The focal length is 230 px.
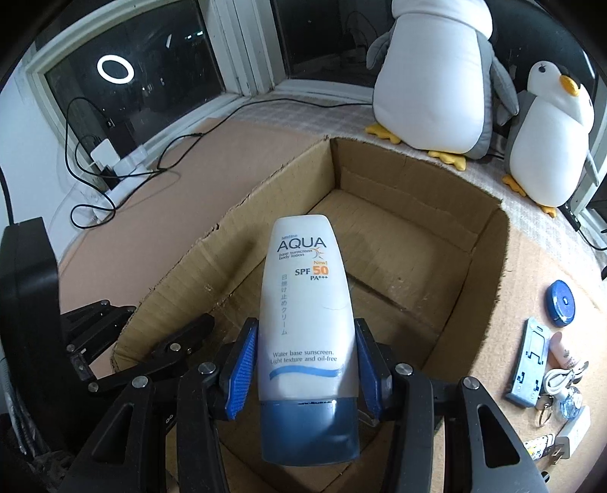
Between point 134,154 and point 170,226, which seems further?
point 134,154

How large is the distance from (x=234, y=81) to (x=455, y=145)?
19.71 inches

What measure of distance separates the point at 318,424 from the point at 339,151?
0.210m

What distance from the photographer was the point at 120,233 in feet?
0.881

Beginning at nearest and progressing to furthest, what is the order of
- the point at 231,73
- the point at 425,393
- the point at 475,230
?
1. the point at 425,393
2. the point at 475,230
3. the point at 231,73

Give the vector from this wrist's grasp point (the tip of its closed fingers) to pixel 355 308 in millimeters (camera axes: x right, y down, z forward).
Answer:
(36, -4, 37)

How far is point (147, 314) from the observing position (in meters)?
0.130

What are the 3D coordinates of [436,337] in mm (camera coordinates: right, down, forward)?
(94, 53, 144)

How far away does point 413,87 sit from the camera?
19.7cm

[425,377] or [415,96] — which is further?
[415,96]

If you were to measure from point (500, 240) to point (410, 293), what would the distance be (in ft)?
0.262

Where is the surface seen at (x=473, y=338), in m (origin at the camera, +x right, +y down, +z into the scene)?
(0.089, 0.039, 0.096)

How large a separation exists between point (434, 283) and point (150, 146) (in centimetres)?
53.6

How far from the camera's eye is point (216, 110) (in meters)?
0.430

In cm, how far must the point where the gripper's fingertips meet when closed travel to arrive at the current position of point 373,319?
5.7

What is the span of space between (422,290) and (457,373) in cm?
8.3

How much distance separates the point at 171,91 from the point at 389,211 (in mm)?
519

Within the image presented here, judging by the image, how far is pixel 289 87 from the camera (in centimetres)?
43.1

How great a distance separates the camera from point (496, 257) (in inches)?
4.50

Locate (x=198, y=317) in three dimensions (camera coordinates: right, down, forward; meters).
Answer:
(-0.079, 0.040, 0.159)

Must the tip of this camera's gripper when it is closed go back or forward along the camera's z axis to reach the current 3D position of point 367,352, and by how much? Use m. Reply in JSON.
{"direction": "back", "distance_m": 0.042}

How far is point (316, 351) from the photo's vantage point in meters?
0.092

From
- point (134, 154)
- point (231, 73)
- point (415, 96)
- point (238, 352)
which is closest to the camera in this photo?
point (238, 352)

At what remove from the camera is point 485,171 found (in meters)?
0.236

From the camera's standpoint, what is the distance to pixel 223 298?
0.185m

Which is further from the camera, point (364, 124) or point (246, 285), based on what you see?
point (364, 124)

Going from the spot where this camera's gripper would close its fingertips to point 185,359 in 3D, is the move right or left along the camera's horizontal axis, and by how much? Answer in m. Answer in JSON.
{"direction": "left", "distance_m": 0.077}
